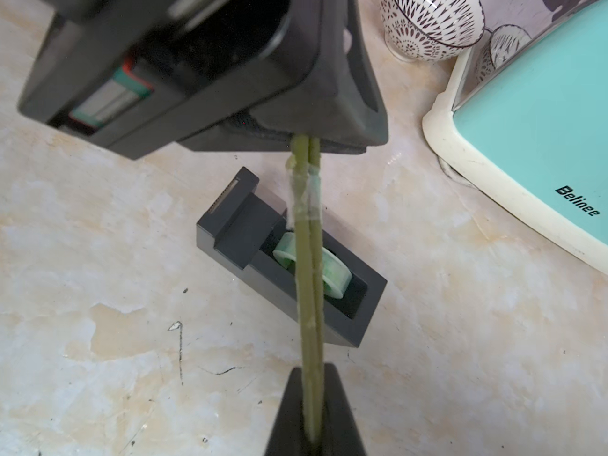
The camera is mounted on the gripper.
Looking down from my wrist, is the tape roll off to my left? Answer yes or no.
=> no
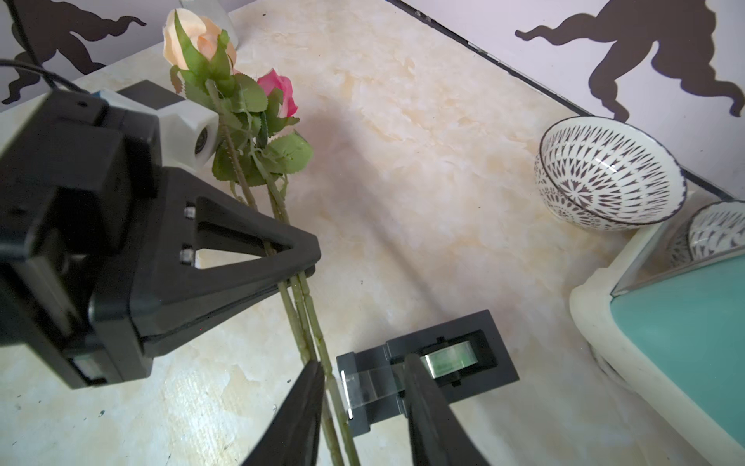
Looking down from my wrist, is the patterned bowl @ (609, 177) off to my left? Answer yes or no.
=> no
